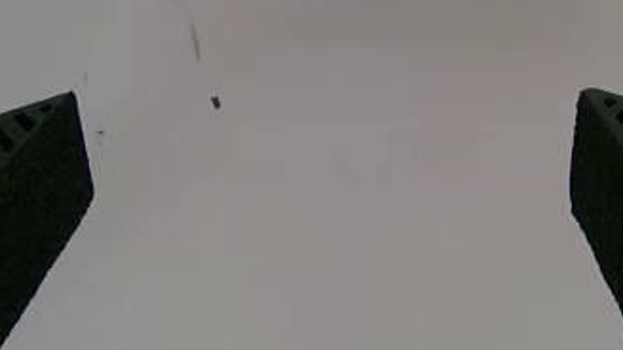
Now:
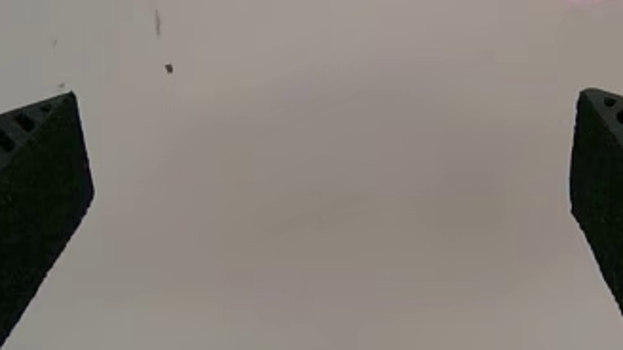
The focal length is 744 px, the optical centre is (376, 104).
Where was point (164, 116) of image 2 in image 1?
[214, 160]
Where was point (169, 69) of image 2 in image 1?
[215, 104]
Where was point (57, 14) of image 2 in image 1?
[81, 34]
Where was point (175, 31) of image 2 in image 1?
[214, 47]
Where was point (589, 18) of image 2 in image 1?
out of view
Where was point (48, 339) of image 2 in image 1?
out of view
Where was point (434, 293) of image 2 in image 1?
out of view
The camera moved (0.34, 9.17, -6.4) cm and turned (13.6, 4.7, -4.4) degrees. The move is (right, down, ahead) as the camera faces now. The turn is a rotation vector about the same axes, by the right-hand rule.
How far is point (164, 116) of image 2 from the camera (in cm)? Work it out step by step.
In image 1: (214, 160)
Lens distortion: small
With the camera's turn undone = (214, 160) rotated by (-13.6, -4.7, 4.4) degrees = (128, 331)
Disparity in y = 331 - 116 = 215 px
Pixels from centre = 331 - 104 = 227 px
Depth = (focal length * move down - pixels from centre * move ahead) / disparity = (744 * 9.17 - 227 * (-6.4)) / 215 = (6822.48 - (-1452.8)) / 215 = 8275.28 / 215 = 38.5 cm
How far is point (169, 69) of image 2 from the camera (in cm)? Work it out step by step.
In image 1: (215, 104)
Lens distortion: small
With the camera's turn undone = (215, 104) rotated by (-13.6, -4.7, 4.4) degrees = (138, 270)
Disparity in y = 270 - 69 = 201 px
Pixels from centre = 270 - 104 = 166 px
Depth = (focal length * move down - pixels from centre * move ahead) / disparity = (744 * 9.17 - 166 * (-6.4)) / 201 = (6822.48 - (-1062.4)) / 201 = 7884.88 / 201 = 39.2 cm
